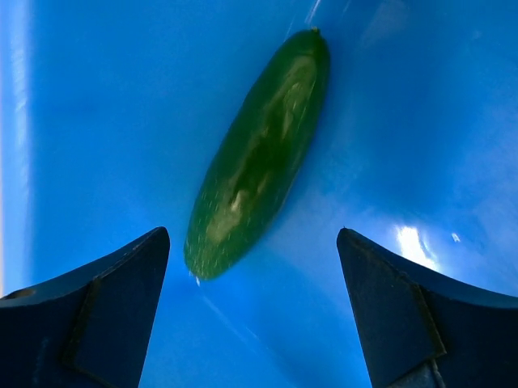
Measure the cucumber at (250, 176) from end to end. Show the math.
Physical span ≈ 16.0 cm
Opposite edges: (199, 279), (321, 35)
Span in the image = √((321 - 199)² + (279 - 35)²) = 273 px
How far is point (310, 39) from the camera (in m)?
0.151
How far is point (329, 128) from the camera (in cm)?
16.9
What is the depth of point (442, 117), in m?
0.141
